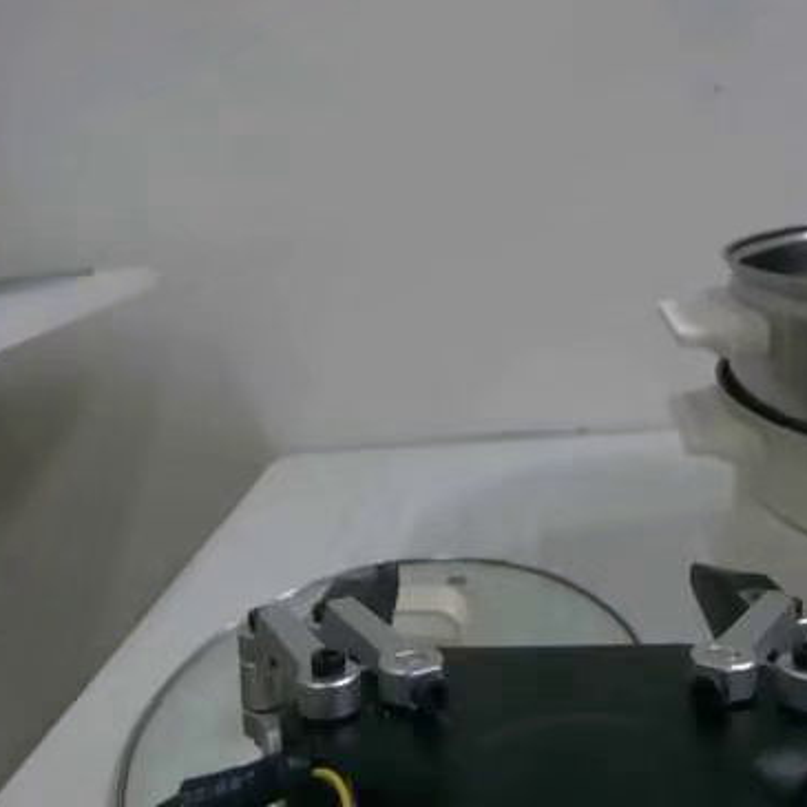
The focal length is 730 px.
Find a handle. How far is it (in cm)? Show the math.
Pixel: (715, 326)
Edges: (666, 322), (766, 322)
Apparent size = 766 - 666 = 100 px
Actual size ~ 5.0 cm
Distance from the camera = focal length * actual size / apparent size = 730 * 5.0 / 100 = 36.5 cm
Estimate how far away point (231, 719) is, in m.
0.398
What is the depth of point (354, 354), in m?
0.729
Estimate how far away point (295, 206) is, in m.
0.681
